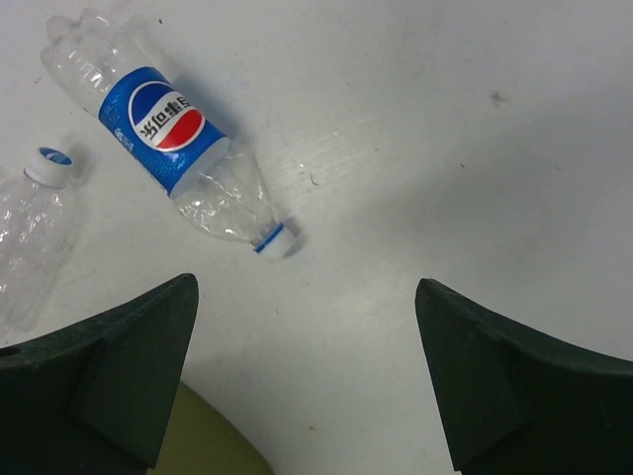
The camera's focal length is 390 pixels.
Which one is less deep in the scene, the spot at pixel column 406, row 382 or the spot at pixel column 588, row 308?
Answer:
the spot at pixel column 588, row 308
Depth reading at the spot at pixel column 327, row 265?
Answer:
12.6 inches
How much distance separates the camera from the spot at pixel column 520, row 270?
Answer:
11.3 inches
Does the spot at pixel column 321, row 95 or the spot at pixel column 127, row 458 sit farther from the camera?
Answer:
the spot at pixel column 321, row 95
